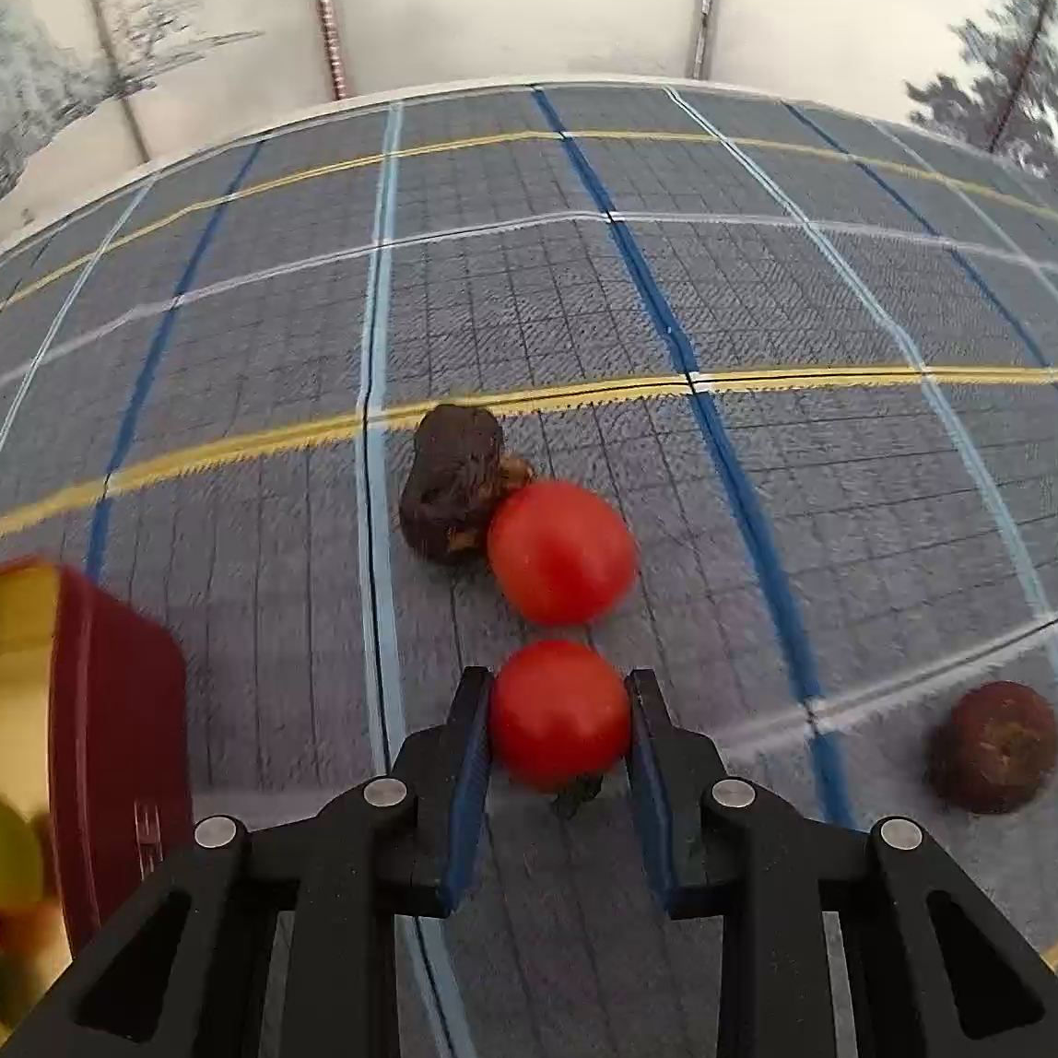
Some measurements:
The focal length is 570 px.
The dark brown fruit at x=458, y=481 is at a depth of 4.7 in.
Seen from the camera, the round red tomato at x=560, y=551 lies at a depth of 4.6 in.
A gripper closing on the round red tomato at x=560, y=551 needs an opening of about 1.2 in.
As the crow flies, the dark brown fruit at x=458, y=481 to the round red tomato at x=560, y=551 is 1.0 in.
